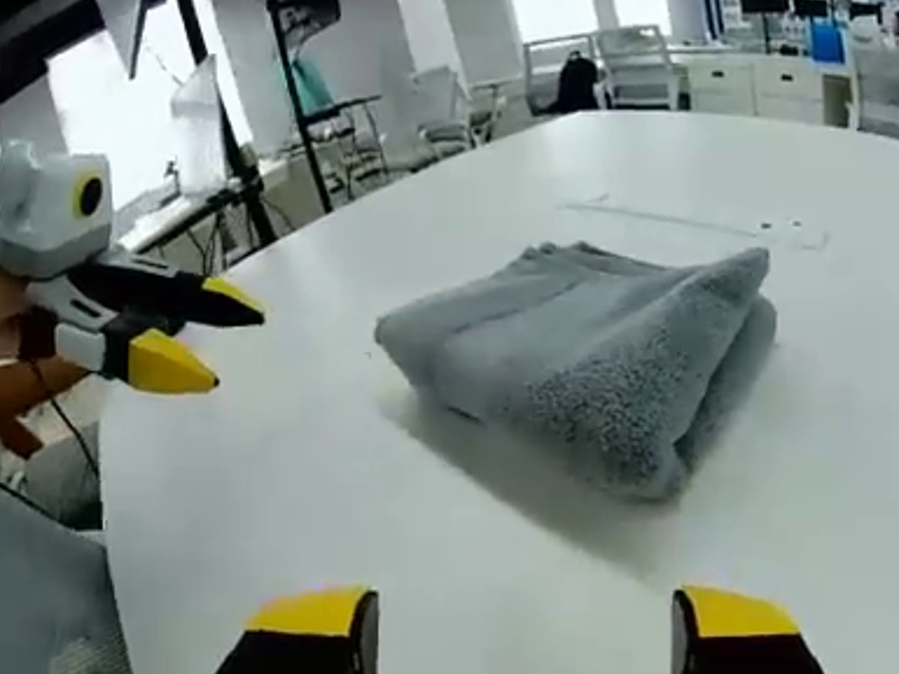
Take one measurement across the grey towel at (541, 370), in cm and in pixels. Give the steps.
Actual size ≈ 20.0 cm
Opposite edges: (402, 369), (750, 373)
Apparent size = √((750 - 402)² + (373 - 369)²) = 348 px
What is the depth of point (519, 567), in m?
0.206
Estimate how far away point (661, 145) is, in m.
0.720
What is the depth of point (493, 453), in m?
0.266
